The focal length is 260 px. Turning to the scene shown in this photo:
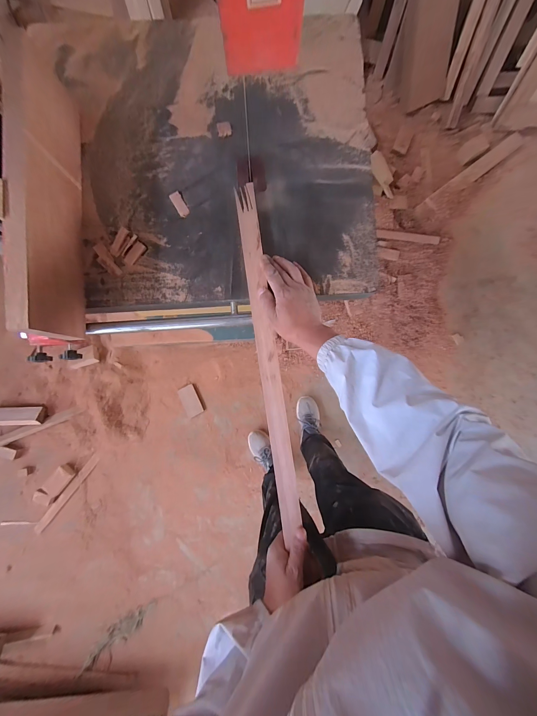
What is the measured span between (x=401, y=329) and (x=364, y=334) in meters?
0.206

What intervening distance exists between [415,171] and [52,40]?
1.498 meters

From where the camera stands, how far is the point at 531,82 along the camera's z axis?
1191 millimetres

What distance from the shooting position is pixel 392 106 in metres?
1.355

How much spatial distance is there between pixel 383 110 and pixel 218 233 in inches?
60.72

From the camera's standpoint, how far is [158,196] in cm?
48.9

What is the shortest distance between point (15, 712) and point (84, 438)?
3.224ft

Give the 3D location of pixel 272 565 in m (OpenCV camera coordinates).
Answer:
(0.006, 0.332, 0.421)

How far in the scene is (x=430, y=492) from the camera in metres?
0.264

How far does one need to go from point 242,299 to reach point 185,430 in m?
0.988

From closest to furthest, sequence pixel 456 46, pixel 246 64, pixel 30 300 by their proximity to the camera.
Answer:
1. pixel 246 64
2. pixel 30 300
3. pixel 456 46

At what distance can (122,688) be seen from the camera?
3.566 ft

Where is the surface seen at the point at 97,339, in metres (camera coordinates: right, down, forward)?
(-0.839, -0.093, 1.286)

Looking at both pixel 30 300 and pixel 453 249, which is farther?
pixel 453 249

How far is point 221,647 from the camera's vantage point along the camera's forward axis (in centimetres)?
38.0

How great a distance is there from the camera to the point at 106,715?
104.8 centimetres

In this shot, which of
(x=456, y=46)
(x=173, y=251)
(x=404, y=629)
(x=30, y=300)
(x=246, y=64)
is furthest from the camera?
(x=456, y=46)

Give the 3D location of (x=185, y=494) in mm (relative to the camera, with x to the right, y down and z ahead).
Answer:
(-396, 649, 1245)

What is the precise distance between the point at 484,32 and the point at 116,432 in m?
2.371

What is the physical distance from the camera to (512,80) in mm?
1212

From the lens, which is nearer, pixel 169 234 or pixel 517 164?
pixel 169 234

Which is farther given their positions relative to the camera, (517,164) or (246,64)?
(517,164)

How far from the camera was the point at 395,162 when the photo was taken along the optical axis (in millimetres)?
1361
